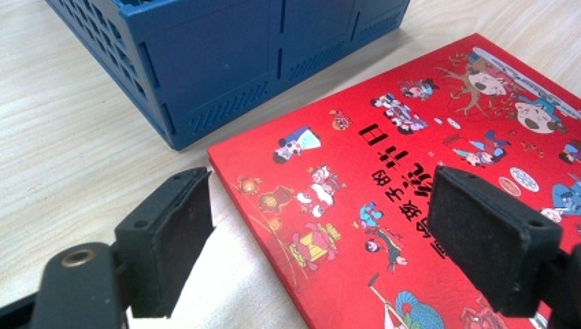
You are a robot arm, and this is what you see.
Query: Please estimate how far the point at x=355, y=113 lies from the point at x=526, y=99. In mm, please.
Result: 129 mm.
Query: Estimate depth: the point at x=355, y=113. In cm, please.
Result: 19 cm.
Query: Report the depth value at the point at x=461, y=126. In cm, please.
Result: 19 cm.
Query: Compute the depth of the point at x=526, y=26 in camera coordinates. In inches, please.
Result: 13 in.
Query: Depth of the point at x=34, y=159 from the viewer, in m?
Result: 0.18 m.
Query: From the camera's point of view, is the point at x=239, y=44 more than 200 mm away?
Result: No.
